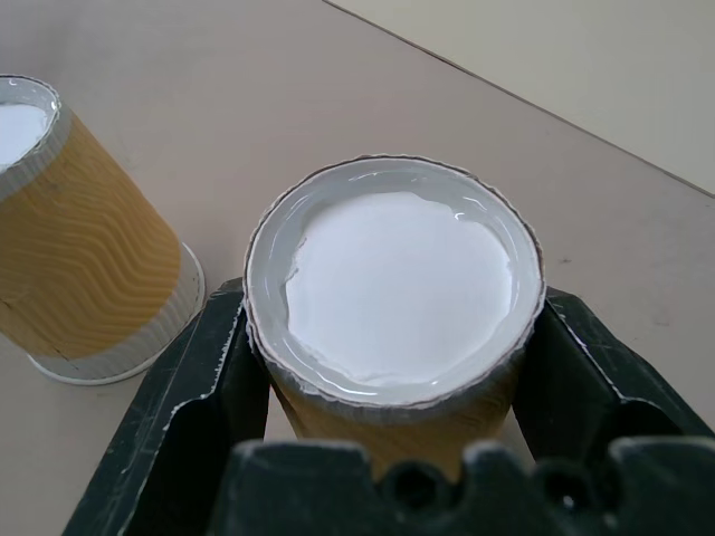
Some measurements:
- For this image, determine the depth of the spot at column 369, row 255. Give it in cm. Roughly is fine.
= 8
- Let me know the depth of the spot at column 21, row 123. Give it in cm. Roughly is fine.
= 12
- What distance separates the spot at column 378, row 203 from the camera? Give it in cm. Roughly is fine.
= 9
